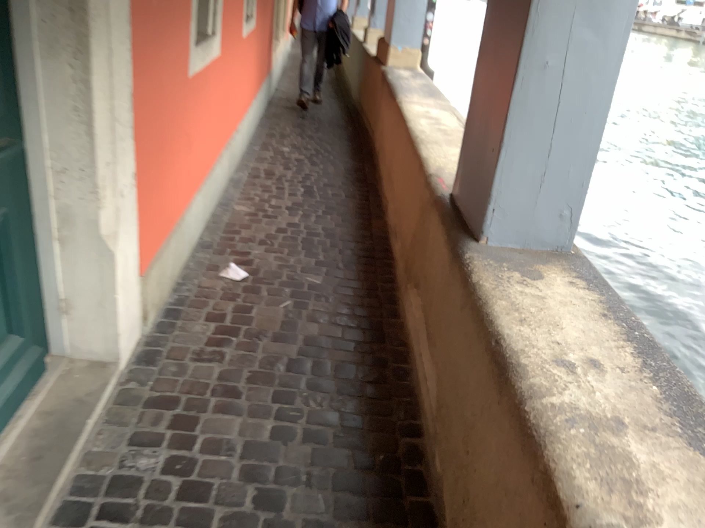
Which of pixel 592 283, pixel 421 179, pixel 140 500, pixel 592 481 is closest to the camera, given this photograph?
pixel 592 481

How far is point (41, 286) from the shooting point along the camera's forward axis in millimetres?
1860

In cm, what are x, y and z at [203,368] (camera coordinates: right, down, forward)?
(-53, 38, 217)

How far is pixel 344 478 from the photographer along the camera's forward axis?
5.78 feet

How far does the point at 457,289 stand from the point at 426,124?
6.09 ft

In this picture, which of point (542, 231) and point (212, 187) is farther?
point (212, 187)

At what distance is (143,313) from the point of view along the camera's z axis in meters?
2.22

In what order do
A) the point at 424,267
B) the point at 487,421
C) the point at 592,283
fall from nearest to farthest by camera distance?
the point at 487,421 < the point at 592,283 < the point at 424,267

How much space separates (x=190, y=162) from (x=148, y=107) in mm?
728

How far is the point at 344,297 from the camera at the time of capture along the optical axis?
9.27 ft

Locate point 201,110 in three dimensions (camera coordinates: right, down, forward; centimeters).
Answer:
(-72, -77, 292)

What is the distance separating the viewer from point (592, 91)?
1.68m

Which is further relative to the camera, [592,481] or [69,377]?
[69,377]

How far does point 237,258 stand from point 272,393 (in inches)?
44.7

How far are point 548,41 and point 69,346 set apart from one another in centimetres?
182

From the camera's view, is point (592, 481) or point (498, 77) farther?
point (498, 77)

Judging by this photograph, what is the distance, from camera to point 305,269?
306cm

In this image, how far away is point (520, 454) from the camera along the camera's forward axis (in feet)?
3.75

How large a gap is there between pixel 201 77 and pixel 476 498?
2.30 meters

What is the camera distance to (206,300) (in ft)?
8.68

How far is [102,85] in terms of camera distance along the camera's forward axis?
1.69m

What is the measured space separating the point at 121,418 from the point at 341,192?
105 inches

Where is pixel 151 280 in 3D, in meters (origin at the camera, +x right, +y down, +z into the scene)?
(-0.75, 0.06, 2.27)
